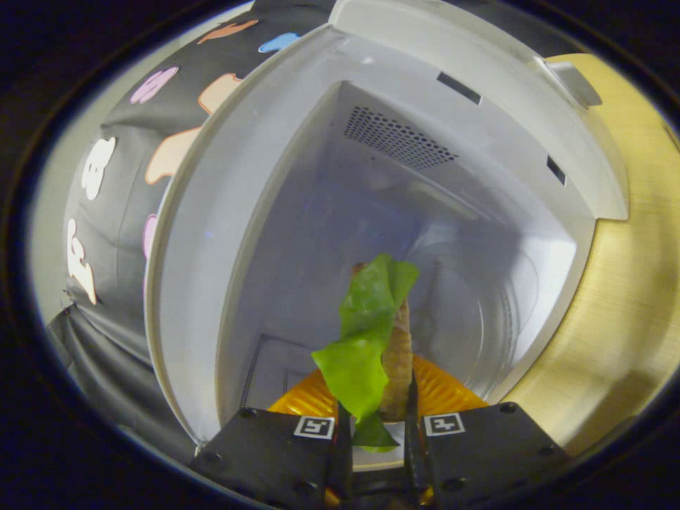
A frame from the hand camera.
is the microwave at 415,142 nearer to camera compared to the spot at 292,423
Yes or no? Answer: No.
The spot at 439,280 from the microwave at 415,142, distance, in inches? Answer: Approximately 6.5 in.
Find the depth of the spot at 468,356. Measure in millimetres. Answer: Approximately 143 mm.
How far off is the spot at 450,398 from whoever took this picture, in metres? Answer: Approximately 0.074 m.
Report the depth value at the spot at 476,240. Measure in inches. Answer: Approximately 7.3 in.
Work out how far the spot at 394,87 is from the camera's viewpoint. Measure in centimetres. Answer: Approximately 6.1 cm.
